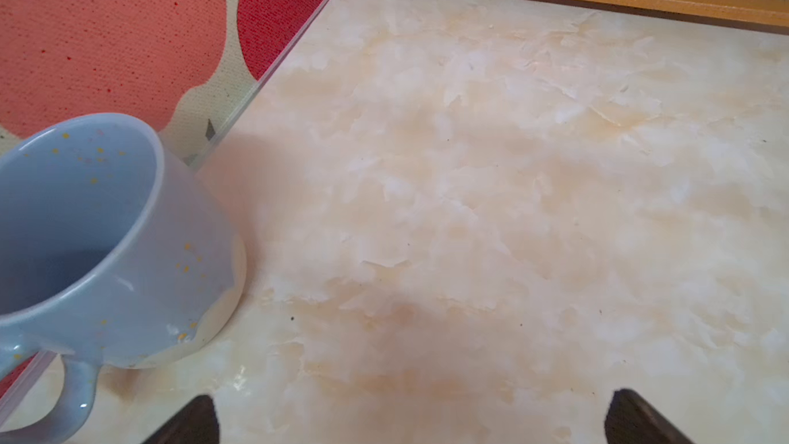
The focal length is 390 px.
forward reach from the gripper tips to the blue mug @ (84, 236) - 109 mm
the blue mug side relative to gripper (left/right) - left
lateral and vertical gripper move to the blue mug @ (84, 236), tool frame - 169 mm left, 23 mm down
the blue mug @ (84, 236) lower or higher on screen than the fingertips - higher
